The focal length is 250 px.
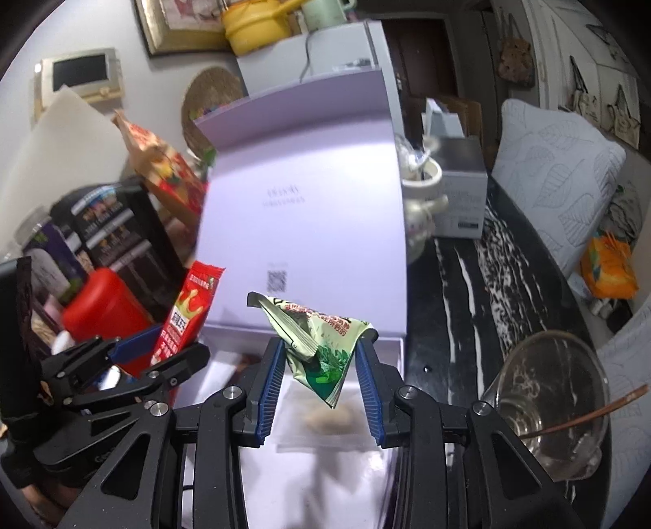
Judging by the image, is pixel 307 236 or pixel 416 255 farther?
pixel 416 255

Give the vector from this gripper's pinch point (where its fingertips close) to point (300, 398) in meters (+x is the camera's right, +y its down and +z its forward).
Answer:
(-0.020, 0.078, 0.089)

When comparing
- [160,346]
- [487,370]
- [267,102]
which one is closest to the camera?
[160,346]

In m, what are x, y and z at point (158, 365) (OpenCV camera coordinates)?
(-0.097, 0.053, 0.121)

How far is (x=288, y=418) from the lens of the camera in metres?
0.205

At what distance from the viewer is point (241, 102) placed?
0.216m

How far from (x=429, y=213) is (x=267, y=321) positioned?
20.1 centimetres

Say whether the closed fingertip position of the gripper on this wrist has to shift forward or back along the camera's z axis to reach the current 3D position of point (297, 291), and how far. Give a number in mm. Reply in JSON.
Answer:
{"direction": "forward", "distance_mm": 85}

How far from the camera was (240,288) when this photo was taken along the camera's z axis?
9.20 inches

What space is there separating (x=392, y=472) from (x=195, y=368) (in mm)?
169

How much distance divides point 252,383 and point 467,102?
1.070 metres

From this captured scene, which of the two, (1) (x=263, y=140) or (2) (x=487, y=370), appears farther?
(1) (x=263, y=140)

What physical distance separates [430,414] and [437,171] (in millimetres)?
253

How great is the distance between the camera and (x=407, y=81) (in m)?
2.514

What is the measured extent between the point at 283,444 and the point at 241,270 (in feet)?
0.555

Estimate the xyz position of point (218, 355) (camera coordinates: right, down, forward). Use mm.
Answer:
(-124, 95, 277)

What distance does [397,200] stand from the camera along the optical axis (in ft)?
0.646

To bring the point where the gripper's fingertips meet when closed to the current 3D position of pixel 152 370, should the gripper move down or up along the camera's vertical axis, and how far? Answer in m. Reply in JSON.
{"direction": "down", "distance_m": 0.018}

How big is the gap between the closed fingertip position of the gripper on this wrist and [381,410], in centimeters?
6.3

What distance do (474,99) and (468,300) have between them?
3.400m

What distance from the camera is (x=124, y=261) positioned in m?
0.257

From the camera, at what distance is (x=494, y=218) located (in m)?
0.347

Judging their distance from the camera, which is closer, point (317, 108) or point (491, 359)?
point (491, 359)

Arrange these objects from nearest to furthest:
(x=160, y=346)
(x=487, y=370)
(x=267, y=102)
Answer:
1. (x=160, y=346)
2. (x=487, y=370)
3. (x=267, y=102)

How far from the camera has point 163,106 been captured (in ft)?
1.481

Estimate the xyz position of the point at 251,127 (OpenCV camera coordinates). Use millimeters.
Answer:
(-81, -176, 249)

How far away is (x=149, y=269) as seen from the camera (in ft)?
0.921
